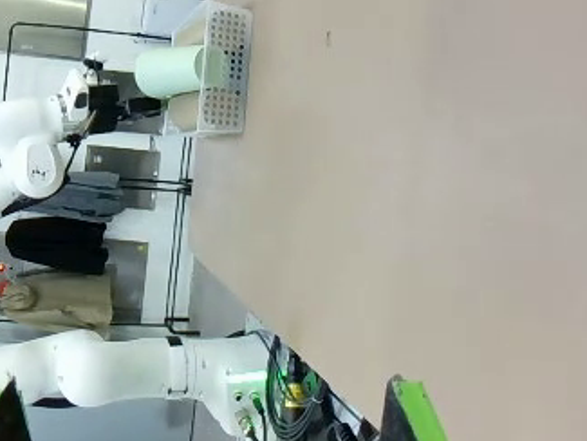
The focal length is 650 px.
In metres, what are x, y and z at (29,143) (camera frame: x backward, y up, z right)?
(-1.048, 0.130, -0.445)

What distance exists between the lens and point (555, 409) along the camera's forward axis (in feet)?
1.21

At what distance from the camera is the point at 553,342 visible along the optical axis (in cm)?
38.0

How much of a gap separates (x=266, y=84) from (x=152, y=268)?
12.063ft

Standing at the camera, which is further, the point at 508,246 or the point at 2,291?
the point at 2,291

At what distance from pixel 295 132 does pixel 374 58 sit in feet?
0.67

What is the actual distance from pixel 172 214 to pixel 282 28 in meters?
3.64

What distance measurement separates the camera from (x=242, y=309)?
11.662ft

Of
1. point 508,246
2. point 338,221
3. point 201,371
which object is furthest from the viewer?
point 201,371

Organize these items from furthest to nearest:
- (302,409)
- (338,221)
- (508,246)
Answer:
1. (302,409)
2. (338,221)
3. (508,246)

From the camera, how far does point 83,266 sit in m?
4.14

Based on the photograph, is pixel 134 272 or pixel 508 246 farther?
pixel 134 272

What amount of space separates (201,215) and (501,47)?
850 mm

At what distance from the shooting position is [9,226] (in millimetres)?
3946

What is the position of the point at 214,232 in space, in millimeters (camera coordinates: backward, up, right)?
(-1117, -20, -135)

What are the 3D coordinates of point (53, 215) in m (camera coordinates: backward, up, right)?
(-4.029, 0.023, -1.535)

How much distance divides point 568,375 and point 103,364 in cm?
82.4

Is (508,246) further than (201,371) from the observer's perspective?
No

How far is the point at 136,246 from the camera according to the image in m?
4.36

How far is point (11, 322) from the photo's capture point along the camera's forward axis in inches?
158.32

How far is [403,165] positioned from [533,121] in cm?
16.5

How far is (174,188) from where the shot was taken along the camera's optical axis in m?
4.36

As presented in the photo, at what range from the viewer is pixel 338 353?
2.129ft
